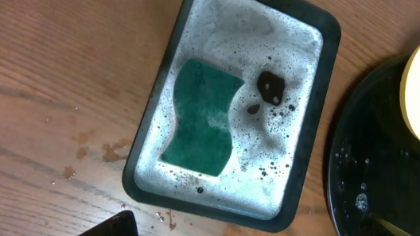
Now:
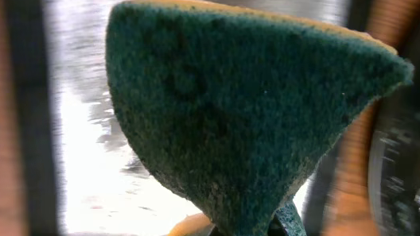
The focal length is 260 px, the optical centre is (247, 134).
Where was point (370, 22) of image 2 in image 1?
[326, 88]
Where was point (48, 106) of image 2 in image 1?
[158, 91]
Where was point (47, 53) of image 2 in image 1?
[168, 66]
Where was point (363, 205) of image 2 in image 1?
[324, 202]
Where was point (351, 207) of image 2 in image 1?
[315, 202]
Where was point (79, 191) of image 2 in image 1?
[153, 147]
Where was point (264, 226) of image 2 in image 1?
on the gripper
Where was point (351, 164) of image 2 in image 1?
[315, 169]
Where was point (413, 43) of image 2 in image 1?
[347, 104]
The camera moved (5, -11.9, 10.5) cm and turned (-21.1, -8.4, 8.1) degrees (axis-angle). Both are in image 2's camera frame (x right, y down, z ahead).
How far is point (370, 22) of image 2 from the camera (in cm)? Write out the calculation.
In image 1: (326, 88)
Lens distortion: small
Without the rotation = (326, 88) rotated by (21.1, 8.4, -8.1) degrees = (371, -47)
Parallax in y = -47 - 22 = -69 px
Pixels from centre = -47 - 134 = -181 px
Depth = (focal length × move down - pixels from centre × move ahead) / parallax = (260 × (-11.9) - (-181) × 10.5) / (-69) = (-3094 - (-1900.5)) / (-69) = -1193.5 / (-69) = 17.3 cm
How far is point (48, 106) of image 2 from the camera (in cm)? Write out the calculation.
In image 1: (158, 91)
Lens distortion: small
Without the rotation = (158, 91) rotated by (21.1, 8.4, -8.1) degrees = (178, -2)
Parallax in x = 178 - 48 = 130 px
Pixels from centre = 178 - 247 = -69 px
Depth = (focal length × move right - pixels from centre × move ahead) / parallax = (260 × 5 - (-69) × 10.5) / 130 = (1300 - (-724.5)) / 130 = 2024.5 / 130 = 15.6 cm
